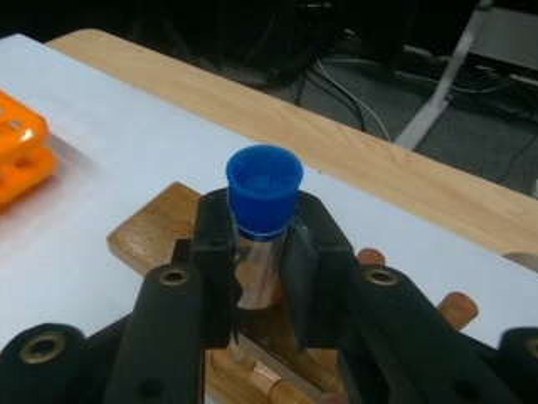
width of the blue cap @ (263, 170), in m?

Around 0.013 m, I'd say.

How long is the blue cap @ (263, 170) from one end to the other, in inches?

I'd say 0.8 in.

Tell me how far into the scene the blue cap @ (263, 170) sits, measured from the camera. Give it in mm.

It's roughly 72 mm from the lens.

